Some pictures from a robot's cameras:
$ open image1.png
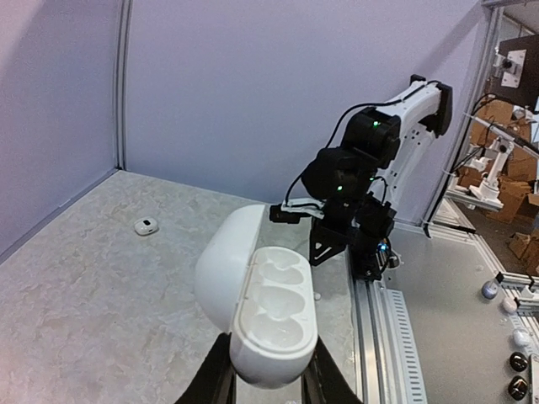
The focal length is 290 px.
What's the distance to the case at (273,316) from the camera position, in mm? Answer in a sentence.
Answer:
Relative to the camera, the case at (273,316) sits at a depth of 76 millimetres.
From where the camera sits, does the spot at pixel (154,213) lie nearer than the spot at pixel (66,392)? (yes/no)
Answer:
no
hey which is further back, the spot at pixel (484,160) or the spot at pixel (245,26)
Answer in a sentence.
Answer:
Checking the spot at pixel (484,160) against the spot at pixel (245,26), the farther from the camera turns out to be the spot at pixel (484,160).
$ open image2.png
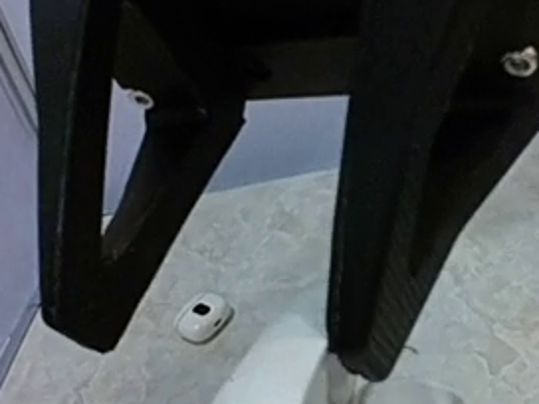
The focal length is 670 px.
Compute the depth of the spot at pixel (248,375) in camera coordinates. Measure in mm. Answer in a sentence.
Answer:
From the lens, the spot at pixel (248,375) is about 84 millimetres away.
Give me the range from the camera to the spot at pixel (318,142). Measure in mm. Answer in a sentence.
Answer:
The z-distance from the camera to the spot at pixel (318,142) is 847 millimetres.
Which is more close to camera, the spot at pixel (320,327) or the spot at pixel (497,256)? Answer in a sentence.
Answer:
Of the two, the spot at pixel (320,327) and the spot at pixel (497,256), the one nearest the camera is the spot at pixel (320,327).
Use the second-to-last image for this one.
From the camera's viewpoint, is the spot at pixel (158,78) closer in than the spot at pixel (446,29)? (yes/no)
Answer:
no
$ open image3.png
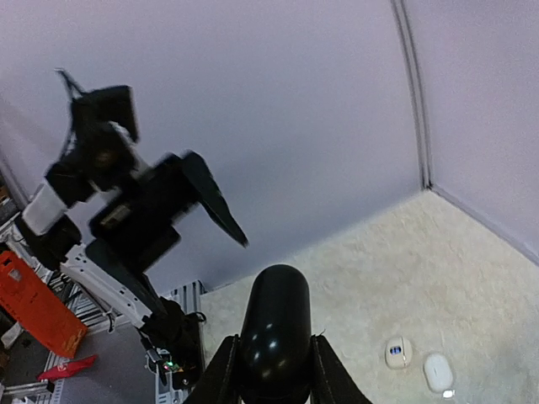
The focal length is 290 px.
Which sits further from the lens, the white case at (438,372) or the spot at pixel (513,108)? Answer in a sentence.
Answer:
Checking the spot at pixel (513,108) against the white case at (438,372), the farther from the camera turns out to be the spot at pixel (513,108).
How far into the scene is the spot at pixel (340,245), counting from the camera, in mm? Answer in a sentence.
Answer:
The spot at pixel (340,245) lies at roughly 695 millimetres from the camera.
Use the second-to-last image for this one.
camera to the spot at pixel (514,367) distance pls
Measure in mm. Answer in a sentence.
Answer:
Measured from the camera, the spot at pixel (514,367) is 482 millimetres away.
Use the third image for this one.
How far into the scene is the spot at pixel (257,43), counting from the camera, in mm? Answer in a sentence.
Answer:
The spot at pixel (257,43) is at a depth of 534 millimetres.
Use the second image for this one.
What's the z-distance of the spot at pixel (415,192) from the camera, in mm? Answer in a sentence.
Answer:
The camera sees the spot at pixel (415,192) at a depth of 89 millimetres.
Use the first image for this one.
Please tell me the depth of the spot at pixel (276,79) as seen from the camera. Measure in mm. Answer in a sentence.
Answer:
The camera is separated from the spot at pixel (276,79) by 713 millimetres.
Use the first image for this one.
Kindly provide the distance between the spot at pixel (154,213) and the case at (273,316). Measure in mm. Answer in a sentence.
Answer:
The distance separating the spot at pixel (154,213) and the case at (273,316) is roughly 657 millimetres.
